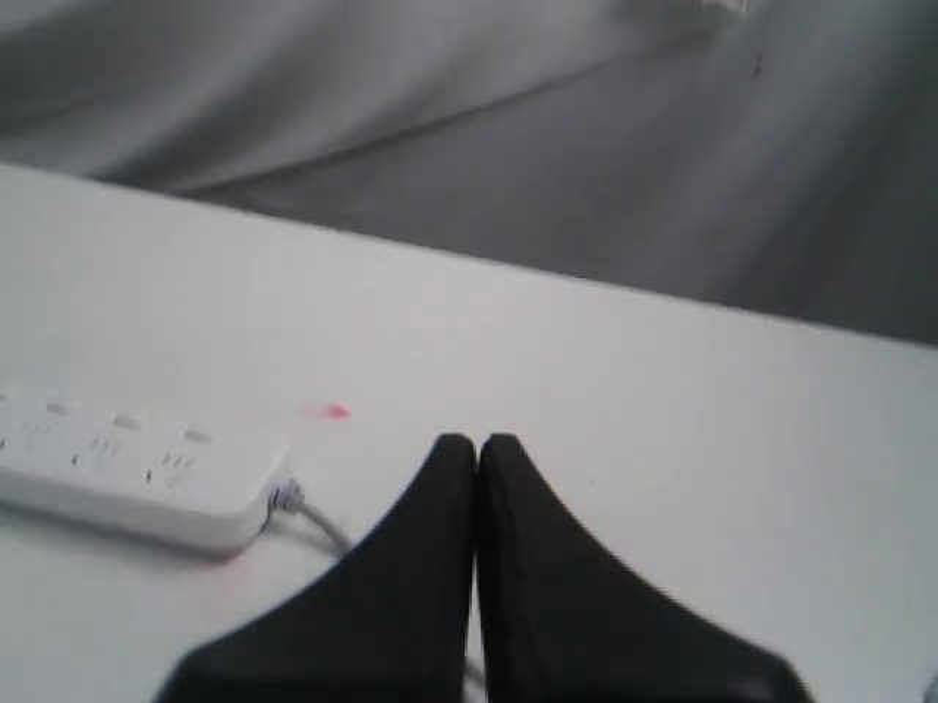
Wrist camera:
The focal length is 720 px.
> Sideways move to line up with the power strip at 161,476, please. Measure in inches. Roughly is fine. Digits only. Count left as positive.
6
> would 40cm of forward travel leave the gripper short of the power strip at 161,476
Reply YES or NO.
NO
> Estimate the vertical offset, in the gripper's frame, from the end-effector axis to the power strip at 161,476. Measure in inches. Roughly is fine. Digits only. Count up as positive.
-5
